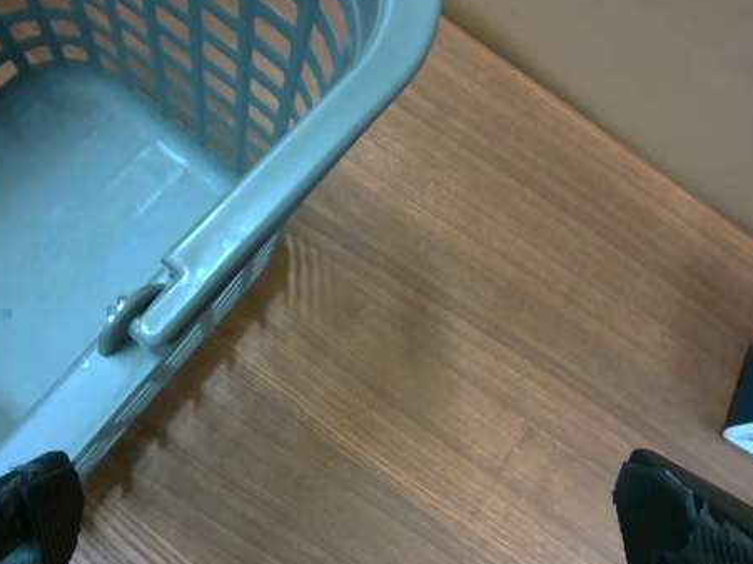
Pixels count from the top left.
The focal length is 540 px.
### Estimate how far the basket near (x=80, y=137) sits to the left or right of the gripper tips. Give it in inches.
The horizontal offset in the image from the tool tip to the basket near (x=80, y=137) is 8.0 in to the left.

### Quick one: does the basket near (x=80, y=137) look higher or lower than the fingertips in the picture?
In the picture, the basket near (x=80, y=137) appears higher than the fingertips.

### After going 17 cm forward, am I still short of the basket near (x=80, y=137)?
yep

